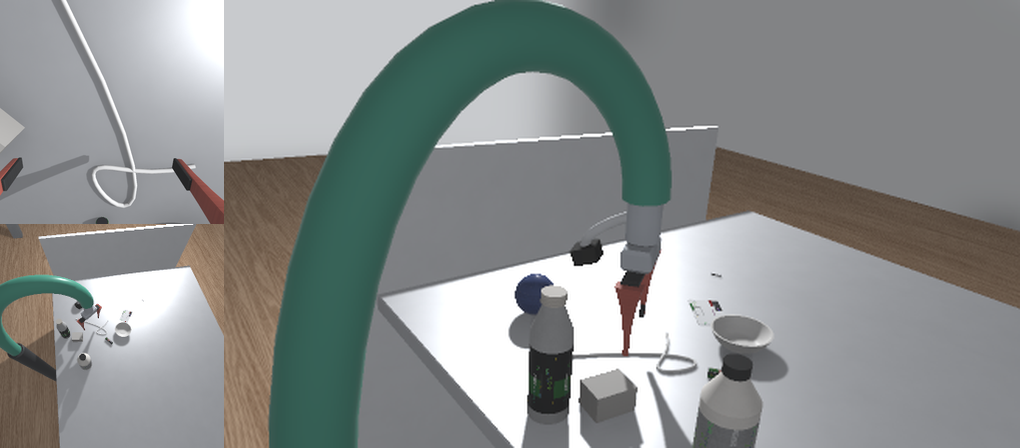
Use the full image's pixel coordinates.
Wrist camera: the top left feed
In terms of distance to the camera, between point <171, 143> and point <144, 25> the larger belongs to point <171, 143>.
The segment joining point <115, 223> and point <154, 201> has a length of 54 millimetres.
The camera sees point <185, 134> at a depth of 165 millimetres.
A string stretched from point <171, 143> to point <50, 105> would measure 121 millimetres.
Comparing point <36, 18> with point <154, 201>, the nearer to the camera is point <36, 18>.
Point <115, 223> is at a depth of 200 millimetres.
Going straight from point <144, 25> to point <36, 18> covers 83 millimetres.
